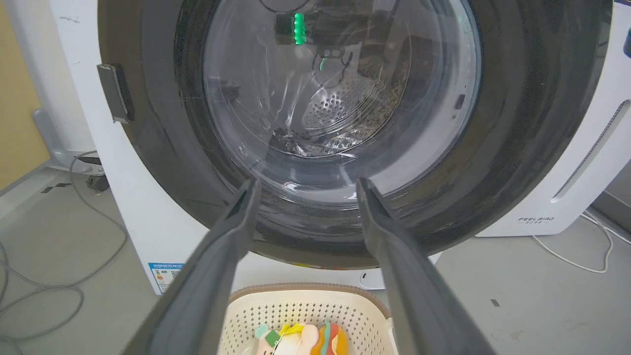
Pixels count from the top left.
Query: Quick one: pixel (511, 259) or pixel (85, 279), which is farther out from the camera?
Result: pixel (511, 259)
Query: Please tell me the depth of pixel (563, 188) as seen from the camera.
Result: around 679 mm
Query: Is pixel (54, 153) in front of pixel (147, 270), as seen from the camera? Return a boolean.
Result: false
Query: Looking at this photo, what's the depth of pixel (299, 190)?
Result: around 376 mm
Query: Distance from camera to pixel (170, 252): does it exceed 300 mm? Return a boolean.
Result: true
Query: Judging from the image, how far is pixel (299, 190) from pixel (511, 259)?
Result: around 782 mm
